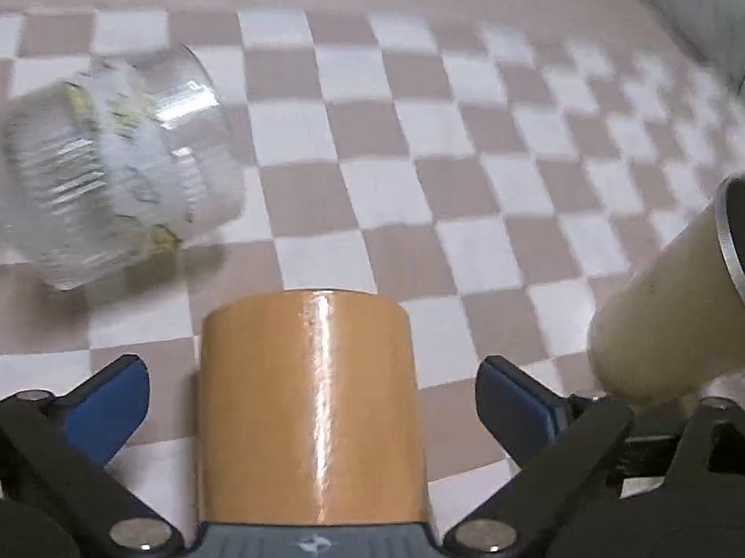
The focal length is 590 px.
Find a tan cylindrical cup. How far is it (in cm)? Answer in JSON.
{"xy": [307, 393], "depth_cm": 15.4}
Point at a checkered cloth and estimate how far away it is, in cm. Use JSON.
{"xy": [486, 177], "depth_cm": 30.1}
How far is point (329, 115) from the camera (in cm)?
29.5
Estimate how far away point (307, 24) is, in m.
0.327
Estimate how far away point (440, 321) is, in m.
0.250
